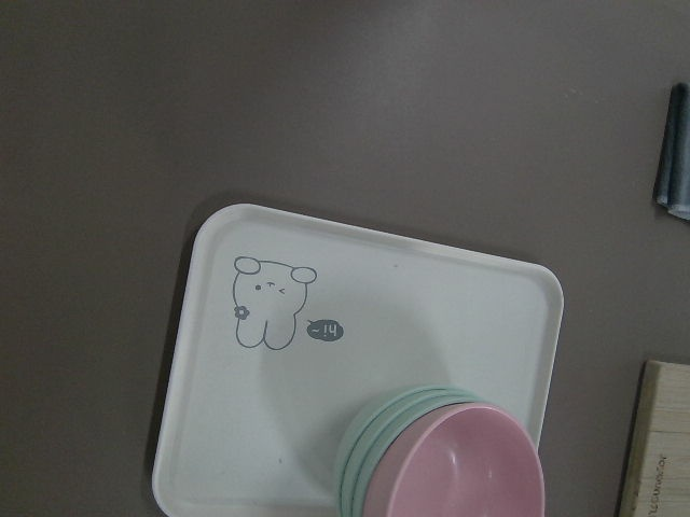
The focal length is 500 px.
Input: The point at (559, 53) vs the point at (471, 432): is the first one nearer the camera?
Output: nope
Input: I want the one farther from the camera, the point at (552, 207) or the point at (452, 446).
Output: The point at (552, 207), I'd say.
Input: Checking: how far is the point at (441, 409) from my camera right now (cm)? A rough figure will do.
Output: Looks like 30 cm.
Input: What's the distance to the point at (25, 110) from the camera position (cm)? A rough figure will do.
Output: Estimated at 30 cm.
